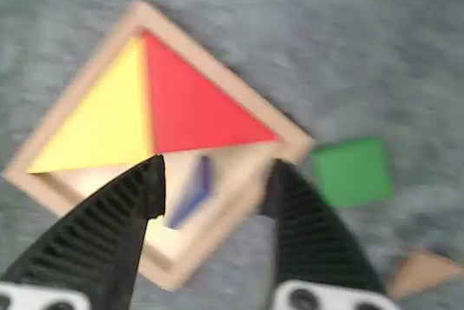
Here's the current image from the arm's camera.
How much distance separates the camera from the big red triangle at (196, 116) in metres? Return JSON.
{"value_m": 0.207}

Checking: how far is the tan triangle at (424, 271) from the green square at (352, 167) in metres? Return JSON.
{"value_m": 0.080}

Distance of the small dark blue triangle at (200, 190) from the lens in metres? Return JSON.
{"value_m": 0.202}

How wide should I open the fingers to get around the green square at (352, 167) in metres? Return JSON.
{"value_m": 0.037}

